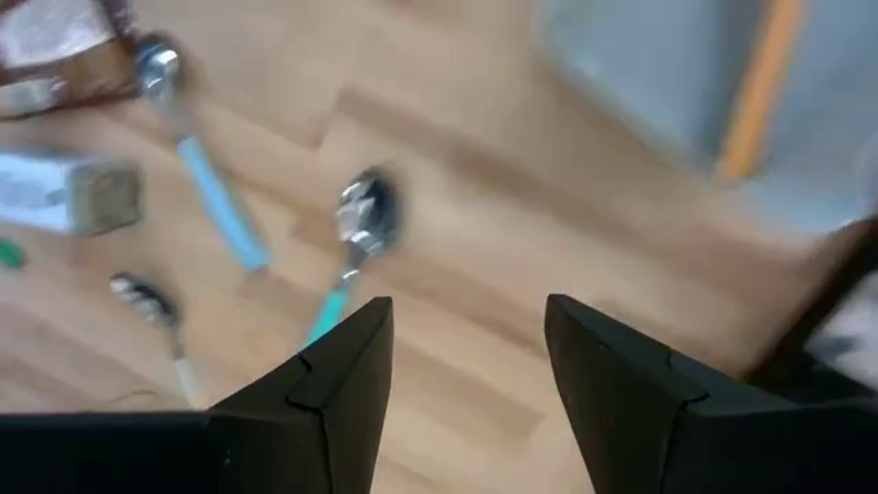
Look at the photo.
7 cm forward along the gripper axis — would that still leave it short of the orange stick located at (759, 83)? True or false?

True

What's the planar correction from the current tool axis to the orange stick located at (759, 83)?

Move the gripper 0.129 m right and 0.053 m up.

